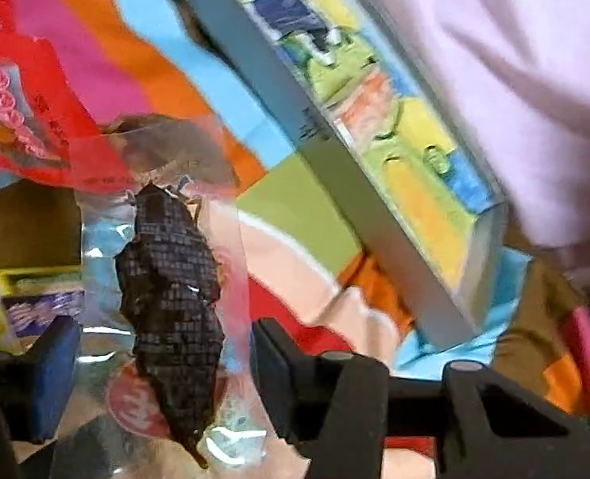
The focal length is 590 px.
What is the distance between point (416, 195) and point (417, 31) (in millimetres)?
181

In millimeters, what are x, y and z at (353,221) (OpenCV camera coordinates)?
(39, -12, 387)

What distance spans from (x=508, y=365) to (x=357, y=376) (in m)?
0.374

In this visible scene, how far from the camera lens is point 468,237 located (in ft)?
1.783

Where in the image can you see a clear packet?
[172, 322]

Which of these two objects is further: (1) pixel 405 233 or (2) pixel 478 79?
(2) pixel 478 79

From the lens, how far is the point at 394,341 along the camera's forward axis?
36.8cm

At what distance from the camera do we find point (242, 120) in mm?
357

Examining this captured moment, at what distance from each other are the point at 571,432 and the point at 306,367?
0.052 meters

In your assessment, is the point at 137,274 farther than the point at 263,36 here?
No

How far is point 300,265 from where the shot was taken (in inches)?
13.72

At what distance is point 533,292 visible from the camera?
47.6 cm

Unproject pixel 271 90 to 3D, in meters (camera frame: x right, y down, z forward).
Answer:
(-0.013, -0.094, 0.366)

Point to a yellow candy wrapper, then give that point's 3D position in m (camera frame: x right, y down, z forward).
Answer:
(9,306), at (-0.099, 0.025, 0.190)

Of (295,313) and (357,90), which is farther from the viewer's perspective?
(357,90)

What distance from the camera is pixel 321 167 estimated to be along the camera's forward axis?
1.242 ft

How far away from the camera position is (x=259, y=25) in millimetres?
350

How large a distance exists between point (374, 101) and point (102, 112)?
0.218 meters

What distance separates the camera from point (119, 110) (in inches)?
11.43
